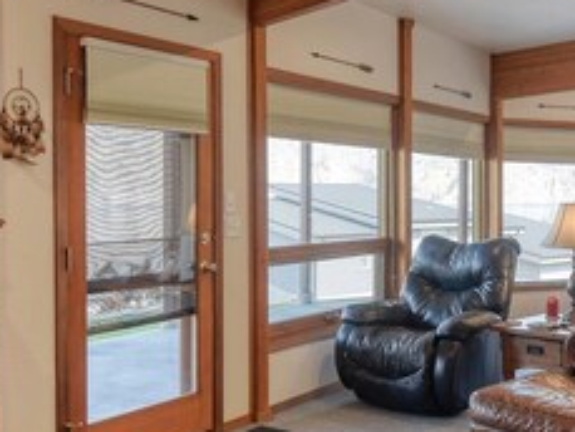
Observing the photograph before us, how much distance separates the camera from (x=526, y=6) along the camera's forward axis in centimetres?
524

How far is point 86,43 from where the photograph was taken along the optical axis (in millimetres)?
3712

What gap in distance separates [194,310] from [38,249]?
0.95 m

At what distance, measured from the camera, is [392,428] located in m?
4.31

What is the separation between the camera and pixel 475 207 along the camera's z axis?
671 centimetres

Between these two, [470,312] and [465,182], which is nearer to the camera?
[470,312]

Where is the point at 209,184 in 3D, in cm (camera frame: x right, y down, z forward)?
(-39, -17, 426)

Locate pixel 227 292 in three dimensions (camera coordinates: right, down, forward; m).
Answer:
(-0.30, 0.43, 4.38)

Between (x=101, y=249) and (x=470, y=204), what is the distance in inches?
151

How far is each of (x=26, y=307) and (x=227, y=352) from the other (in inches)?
47.5

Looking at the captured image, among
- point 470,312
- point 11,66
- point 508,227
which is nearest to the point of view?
point 11,66

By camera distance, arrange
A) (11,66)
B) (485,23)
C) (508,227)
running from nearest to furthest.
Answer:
1. (11,66)
2. (485,23)
3. (508,227)

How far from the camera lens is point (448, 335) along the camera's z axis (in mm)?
4344

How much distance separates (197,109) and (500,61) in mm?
3634

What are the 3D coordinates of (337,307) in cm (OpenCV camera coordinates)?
(38, 65, 540)

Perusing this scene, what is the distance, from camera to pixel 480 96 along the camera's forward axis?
668cm

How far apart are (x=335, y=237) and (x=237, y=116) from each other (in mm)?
1423

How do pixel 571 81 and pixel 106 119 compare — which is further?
pixel 571 81

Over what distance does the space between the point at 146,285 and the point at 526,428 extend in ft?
6.57

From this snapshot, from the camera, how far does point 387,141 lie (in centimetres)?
570

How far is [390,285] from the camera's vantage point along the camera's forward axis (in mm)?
5773

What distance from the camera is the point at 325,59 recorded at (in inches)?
202

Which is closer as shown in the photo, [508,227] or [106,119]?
[106,119]
